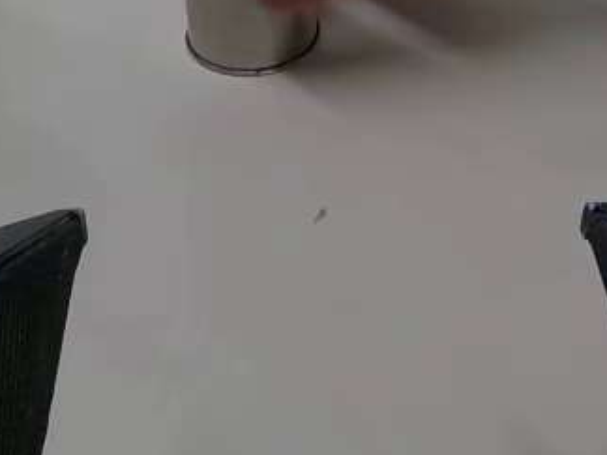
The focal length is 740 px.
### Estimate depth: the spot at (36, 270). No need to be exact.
~0.08 meters.

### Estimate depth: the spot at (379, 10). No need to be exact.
~0.32 meters.

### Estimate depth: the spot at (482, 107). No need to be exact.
~0.28 meters.

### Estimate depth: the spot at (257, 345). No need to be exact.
~0.21 meters.

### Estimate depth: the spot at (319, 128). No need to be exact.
~0.27 meters.

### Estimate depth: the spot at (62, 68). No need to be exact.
~0.30 meters.

